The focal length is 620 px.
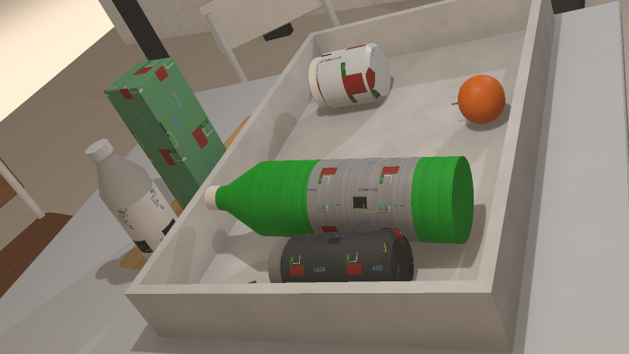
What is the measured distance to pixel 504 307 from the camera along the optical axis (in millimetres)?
507

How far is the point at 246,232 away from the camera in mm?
808

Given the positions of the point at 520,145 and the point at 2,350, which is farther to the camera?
the point at 2,350

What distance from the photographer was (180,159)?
822mm

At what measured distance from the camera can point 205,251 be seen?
0.777 meters

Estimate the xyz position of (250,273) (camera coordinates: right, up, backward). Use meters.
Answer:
(-0.077, -0.115, -0.736)

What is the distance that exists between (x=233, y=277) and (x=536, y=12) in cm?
52.1

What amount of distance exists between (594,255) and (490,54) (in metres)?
0.445

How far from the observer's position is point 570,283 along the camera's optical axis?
1.790ft

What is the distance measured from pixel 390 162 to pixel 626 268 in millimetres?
236

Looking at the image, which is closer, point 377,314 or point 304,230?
point 377,314

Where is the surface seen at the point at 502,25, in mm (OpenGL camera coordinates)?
(291, 235, -950)

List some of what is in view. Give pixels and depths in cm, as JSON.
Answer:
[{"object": "jar", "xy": [350, 77], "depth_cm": 90.3}, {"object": "box", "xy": [168, 124], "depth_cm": 80.1}, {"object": "bottle", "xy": [353, 197], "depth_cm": 62.4}]

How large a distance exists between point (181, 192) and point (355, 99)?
290mm

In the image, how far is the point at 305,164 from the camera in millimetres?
675

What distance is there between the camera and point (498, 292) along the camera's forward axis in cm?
49.4

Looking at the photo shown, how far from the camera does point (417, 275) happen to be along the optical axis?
62.4cm
